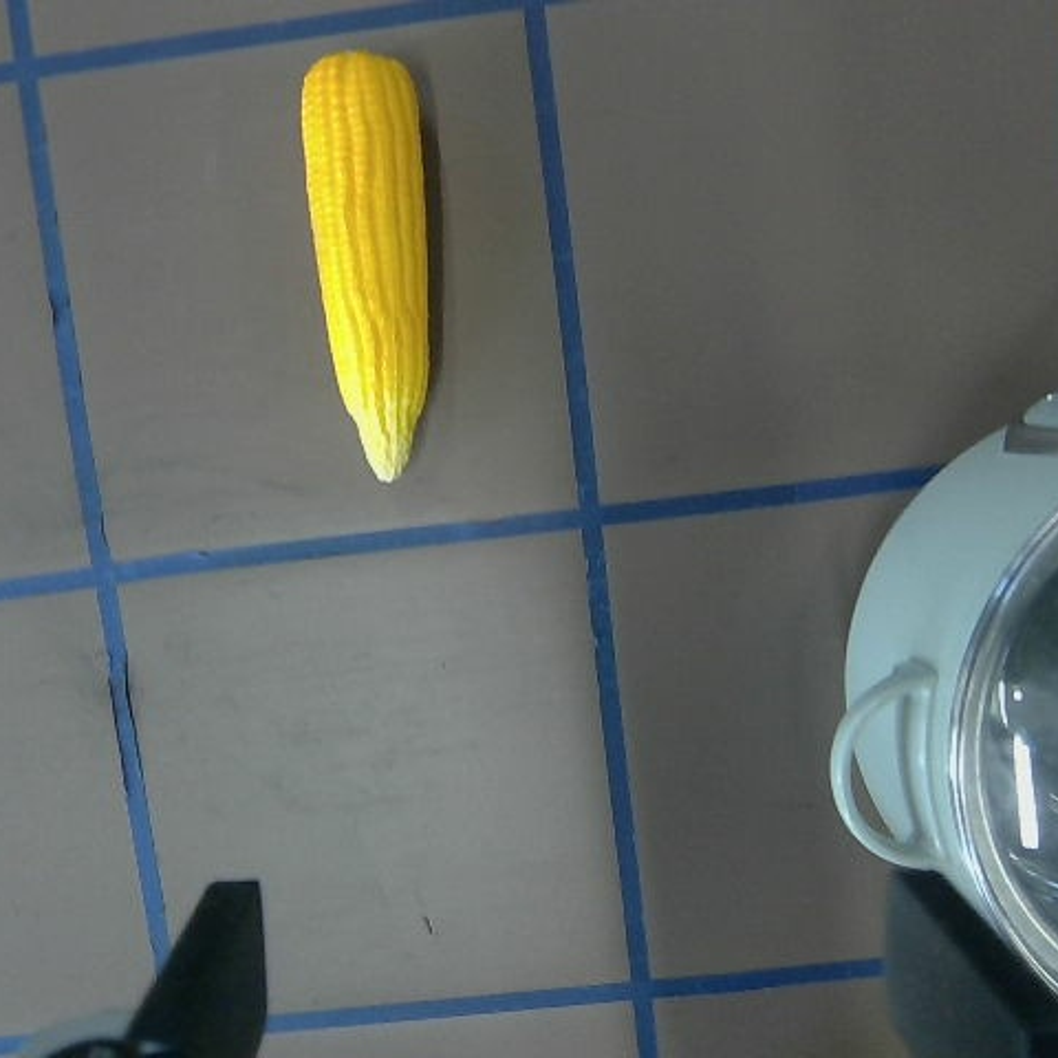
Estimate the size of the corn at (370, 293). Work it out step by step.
Real size ≈ 18.1 cm
Edge pixels: (356, 51), (381, 478)
Apparent size = sqrt((381 - 356)^2 + (478 - 51)^2) = 428 px
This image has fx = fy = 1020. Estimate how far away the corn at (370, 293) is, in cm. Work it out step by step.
Distance from the camera = focal length * real size / apparent size = 1020 * 18.1 / 428 = 43.1 cm
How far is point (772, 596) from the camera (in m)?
0.49
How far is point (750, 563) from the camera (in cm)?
48.6
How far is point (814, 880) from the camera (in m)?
0.50
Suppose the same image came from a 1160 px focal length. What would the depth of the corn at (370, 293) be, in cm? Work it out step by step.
Distance from the camera = focal length * real size / apparent size = 1160 * 18.1 / 428 = 49.1 cm
